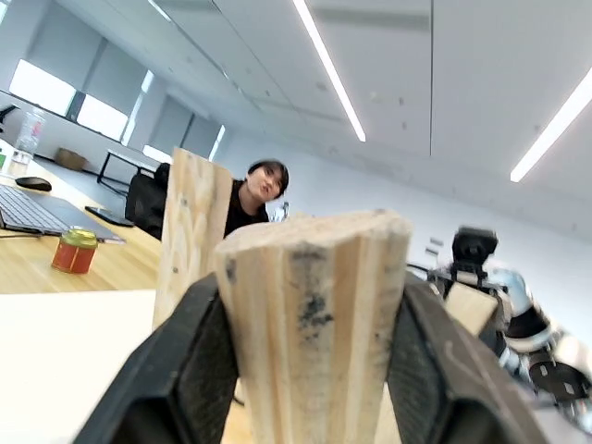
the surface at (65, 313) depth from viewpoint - 34.7 centimeters
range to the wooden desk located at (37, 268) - 43.9 centimeters
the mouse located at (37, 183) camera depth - 80.3 centimeters
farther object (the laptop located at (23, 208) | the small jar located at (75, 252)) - The laptop
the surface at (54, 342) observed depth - 29.6 centimeters
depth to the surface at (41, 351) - 27.8 centimeters
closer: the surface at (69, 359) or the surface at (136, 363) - The surface at (136, 363)
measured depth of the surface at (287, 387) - 7.5 centimeters
